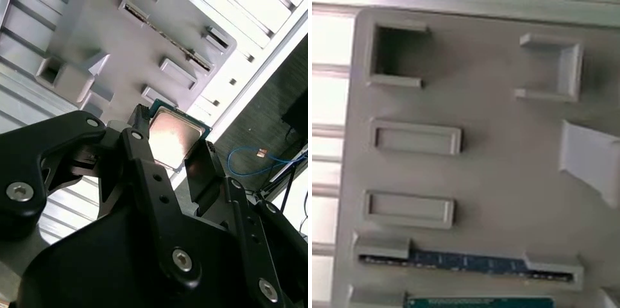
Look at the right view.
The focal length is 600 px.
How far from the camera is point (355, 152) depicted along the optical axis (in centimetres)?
39.2

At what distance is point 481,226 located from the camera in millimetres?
402

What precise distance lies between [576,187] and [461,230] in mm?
81

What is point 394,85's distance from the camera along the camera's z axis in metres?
0.351

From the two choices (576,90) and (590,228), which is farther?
(590,228)

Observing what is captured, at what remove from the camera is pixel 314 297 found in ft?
1.351

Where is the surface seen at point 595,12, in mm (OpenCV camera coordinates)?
(85, -94, 395)

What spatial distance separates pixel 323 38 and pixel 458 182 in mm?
130

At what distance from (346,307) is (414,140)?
0.395ft

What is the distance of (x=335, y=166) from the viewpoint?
1.313 feet

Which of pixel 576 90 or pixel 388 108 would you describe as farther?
pixel 388 108

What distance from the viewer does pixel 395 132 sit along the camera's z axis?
38.4 cm

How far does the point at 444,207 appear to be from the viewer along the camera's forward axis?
389mm

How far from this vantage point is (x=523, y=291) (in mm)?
407

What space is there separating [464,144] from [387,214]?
0.067 meters

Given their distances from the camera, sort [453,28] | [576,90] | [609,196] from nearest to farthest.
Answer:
[609,196], [576,90], [453,28]

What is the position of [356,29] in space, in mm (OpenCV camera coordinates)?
(-71, -81, 383)

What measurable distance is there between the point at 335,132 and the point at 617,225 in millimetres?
198

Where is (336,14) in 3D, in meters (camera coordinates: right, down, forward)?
(-0.086, -0.093, 0.390)

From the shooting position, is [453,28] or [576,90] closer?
[576,90]

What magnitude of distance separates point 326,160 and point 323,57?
0.069m

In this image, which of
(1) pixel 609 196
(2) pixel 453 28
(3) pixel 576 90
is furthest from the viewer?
(2) pixel 453 28

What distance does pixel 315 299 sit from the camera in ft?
1.353
